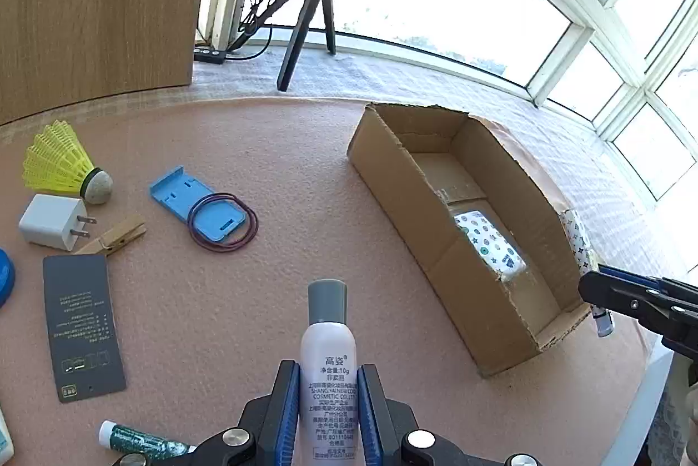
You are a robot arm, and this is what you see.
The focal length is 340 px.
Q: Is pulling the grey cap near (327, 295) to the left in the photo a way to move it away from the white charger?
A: No.
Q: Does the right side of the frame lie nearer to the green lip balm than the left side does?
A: No.
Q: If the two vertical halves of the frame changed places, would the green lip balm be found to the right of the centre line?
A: Yes.
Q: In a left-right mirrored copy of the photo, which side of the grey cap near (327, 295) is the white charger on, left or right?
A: Right.
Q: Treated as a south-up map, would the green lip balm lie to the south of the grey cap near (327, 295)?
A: No.
